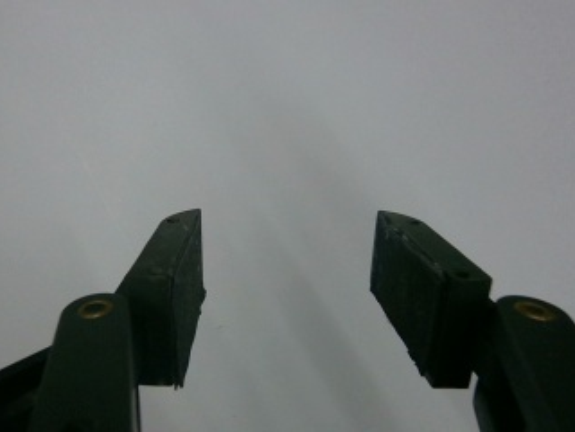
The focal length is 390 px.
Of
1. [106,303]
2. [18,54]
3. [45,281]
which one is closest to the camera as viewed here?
[106,303]

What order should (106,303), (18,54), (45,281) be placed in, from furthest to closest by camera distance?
(18,54) → (45,281) → (106,303)

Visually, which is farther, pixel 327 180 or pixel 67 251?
pixel 327 180

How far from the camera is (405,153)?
9.37 inches

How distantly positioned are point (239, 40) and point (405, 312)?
0.213 meters

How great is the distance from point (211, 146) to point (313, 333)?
0.117m

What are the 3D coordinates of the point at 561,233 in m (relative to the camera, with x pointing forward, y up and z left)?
(0.237, -0.010, -0.157)

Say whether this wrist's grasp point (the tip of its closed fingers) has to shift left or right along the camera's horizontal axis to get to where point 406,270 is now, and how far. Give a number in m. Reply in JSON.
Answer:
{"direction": "right", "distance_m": 0.027}

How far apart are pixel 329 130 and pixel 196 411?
0.168 metres

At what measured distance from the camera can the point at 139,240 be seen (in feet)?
0.658

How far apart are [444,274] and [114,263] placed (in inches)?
6.67

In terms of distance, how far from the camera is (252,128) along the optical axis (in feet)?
0.750

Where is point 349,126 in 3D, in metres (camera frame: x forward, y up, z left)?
(0.238, 0.053, -0.037)

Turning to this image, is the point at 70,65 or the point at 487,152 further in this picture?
the point at 487,152

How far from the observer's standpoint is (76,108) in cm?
21.7

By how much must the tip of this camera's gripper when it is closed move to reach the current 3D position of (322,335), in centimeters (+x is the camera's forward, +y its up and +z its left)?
(8.8, -5.4, -1.8)

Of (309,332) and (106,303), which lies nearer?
(106,303)

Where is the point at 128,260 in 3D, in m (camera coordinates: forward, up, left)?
(0.197, -0.023, 0.083)

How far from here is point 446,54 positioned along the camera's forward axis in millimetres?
265

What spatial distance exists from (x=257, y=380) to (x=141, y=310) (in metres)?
0.137

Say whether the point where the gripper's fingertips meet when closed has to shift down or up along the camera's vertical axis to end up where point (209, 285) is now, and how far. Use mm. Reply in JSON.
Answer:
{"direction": "down", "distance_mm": 29}

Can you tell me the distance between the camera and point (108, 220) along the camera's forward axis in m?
0.201

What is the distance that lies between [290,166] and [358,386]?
0.396 ft

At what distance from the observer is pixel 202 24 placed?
0.805 feet

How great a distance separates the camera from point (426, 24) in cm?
27.0

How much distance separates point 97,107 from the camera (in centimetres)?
21.9

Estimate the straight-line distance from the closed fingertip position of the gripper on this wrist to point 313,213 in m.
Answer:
0.107
